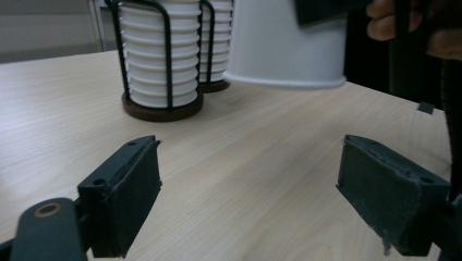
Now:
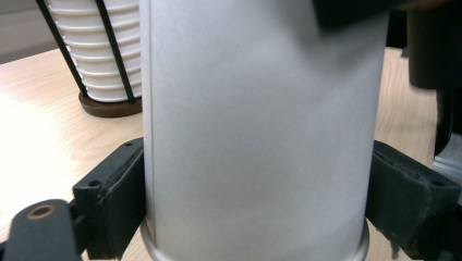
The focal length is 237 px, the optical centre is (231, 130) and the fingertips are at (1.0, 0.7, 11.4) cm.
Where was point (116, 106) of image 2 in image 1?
[155, 111]
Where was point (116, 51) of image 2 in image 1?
[168, 64]
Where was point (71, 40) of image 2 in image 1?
[130, 48]
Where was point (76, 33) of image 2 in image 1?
[137, 43]
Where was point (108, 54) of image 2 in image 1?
[161, 65]
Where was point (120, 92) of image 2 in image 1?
[162, 100]
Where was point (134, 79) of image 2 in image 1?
[176, 91]
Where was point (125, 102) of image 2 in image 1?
[164, 110]
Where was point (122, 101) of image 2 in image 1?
[161, 108]
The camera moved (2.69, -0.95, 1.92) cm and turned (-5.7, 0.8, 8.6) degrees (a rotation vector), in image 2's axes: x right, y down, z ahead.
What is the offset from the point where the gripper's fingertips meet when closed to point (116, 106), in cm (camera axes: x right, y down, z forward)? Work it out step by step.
In image 1: (155, 111)
Lens distortion: small
With the camera's turn undone = (155, 111) rotated by (5.7, -0.8, -8.6) degrees = (147, 99)
Disparity in x = 147 - 116 = 31 px
Pixels from centre = 147 - 231 = -84 px
Depth = (focal length × move right - pixels from centre × move ahead) / disparity = (237 × 2.69 - (-84) × 1.92) / 31 = (637.53 - (-161.28)) / 31 = 798.81 / 31 = 25.8 cm
Right of the camera = (x - centre x) × depth / focal length = (116 - 231) × 25.8 / 237 = -12.5 cm
Down from the camera = (y - centre y) × depth / focal length = (106 - 130) × 25.8 / 237 = -2.6 cm
From the fingertips = (right, down, depth) - fingertips = (-12.5, -2.6, 25.8) - (1.0, 0.7, 11.4) = (-13.5, -3.3, 14.4) cm
If I closed now, would that point be between the fingertips? no
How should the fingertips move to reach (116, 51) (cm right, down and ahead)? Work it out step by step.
In image 1: (168, 64)
Lens distortion: small
With the camera's turn undone = (168, 64) rotated by (5.7, -0.8, -8.6) degrees = (151, 48)
Disparity in x = 151 - 116 = 35 px
Pixels from centre = 151 - 231 = -80 px
Depth = (focal length × move right - pixels from centre × move ahead) / disparity = (237 × 2.69 - (-80) × 1.92) / 35 = (637.53 - (-153.6)) / 35 = 791.13 / 35 = 22.6 cm
Right of the camera = (x - centre x) × depth / focal length = (116 - 231) × 22.6 / 237 = -11.0 cm
Down from the camera = (y - centre y) × depth / focal length = (51 - 130) × 22.6 / 237 = -7.5 cm
From the fingertips = (right, down, depth) - fingertips = (-11.0, -7.5, 22.6) - (1.0, 0.7, 11.4) = (-12.0, -8.2, 11.2) cm
If I closed now, would that point be between the fingertips? no
